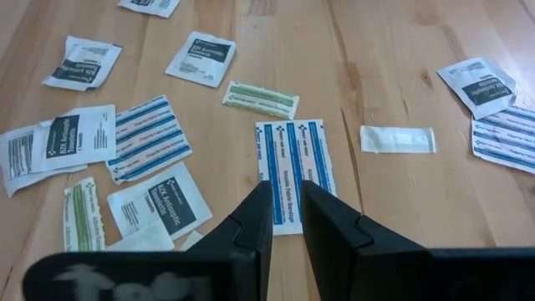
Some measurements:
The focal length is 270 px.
Query: If a loop walks image rows from top to bottom, which of the blue-striped strip at (287, 170) or the green-striped strip at (261, 99) does it hit last?
Result: the blue-striped strip
Query: Tap the blue-striped strip at (287, 170) on its side nearest the small pale strip at (398, 139). Does it scoot right or left as the camera sees it?
Result: left
Query: Suppose a light puff of air blows the small pale strip at (398, 139) slightly toward the camera's left. Do the small pale strip at (398, 139) and the green-striped strip at (261, 99) end up further apart or closer together?
Result: closer together
